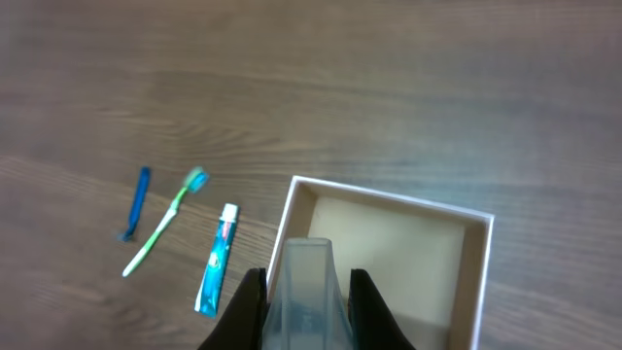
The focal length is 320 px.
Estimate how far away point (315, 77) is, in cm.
46.3
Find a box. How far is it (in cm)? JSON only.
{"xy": [411, 238], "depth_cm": 37.6}
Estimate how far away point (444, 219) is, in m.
0.360
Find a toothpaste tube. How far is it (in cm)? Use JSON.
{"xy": [206, 304], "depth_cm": 41.2}
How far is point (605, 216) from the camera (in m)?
0.334
